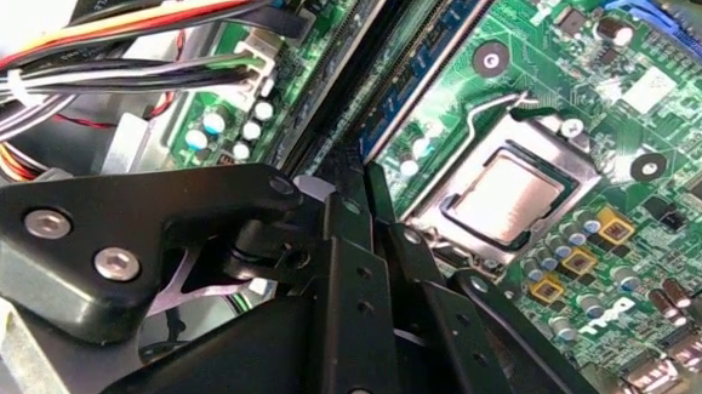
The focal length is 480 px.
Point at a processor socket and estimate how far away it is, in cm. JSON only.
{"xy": [515, 183], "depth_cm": 17.5}
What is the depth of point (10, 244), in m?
0.068
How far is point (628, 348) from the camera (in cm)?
22.5
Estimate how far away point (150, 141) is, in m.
0.192
